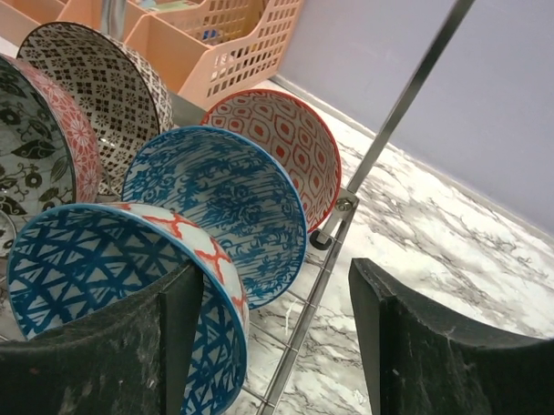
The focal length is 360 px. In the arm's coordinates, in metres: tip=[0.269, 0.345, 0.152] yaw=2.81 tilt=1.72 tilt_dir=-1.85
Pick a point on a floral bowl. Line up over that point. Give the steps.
Floral bowl: pixel (79, 257)
Where the gripper would land: (210, 396)
Gap right in the picture ≈ -0.088 m
Gap up in the picture ≈ 0.026 m
Picture right, in the arm's axes = (cos(yaw), sin(yaw)) = (cos(2.81), sin(2.81)) = (-0.946, 0.326)
Picture up, in the arm's axes = (-sin(yaw), cos(yaw)) = (-0.326, -0.946)
Move = gap right × picture right + gap up × picture up = -0.088 × (-0.946, 0.326) + 0.026 × (-0.326, -0.946) = (0.075, -0.053) m
New position = tip + move = (0.269, 0.345) + (0.075, -0.053) = (0.344, 0.292) m
Length of the move = √(0.075² + (-0.053)²) = 0.092 m
Lined up before moving (within 0.02 m)? 0.092 ≥ 0.02, so no
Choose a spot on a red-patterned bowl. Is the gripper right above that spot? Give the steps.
Red-patterned bowl: pixel (271, 118)
Where the gripper would land: (210, 396)
Gap right in the picture ≈ -0.001 m
Gap up in the picture ≈ 0.172 m
Picture right, in the arm's axes = (cos(yaw), sin(yaw)) = (cos(2.81), sin(2.81)) = (-0.946, 0.326)
Picture up, in the arm's axes = (-sin(yaw), cos(yaw)) = (-0.326, -0.946)
Move = gap right × picture right + gap up × picture up = -0.001 × (-0.946, 0.326) + 0.172 × (-0.326, -0.946) = (-0.055, -0.163) m
New position = tip + move = (0.269, 0.345) + (-0.055, -0.163) = (0.214, 0.182) m
Length of the move = √((-0.055)² + (-0.163)²) = 0.172 m
Lined up (within 0.02 m)? 0.172 ≥ 0.02, so no
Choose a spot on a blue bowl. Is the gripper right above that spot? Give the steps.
Blue bowl: pixel (205, 173)
Where the gripper would land: (210, 396)
Gap right in the picture ≈ -0.039 m
Gap up in the picture ≈ 0.108 m
Picture right, in the arm's axes = (cos(yaw), sin(yaw)) = (cos(2.81), sin(2.81)) = (-0.946, 0.326)
Picture up, in the arm's axes = (-sin(yaw), cos(yaw)) = (-0.326, -0.946)
Move = gap right × picture right + gap up × picture up = -0.039 × (-0.946, 0.326) + 0.108 × (-0.326, -0.946) = (0.002, -0.115) m
New position = tip + move = (0.269, 0.345) + (0.002, -0.115) = (0.271, 0.230) m
Length of the move = √(0.002² + (-0.115)²) = 0.115 m
Lined up (within 0.02 m)? 0.115 ≥ 0.02, so no
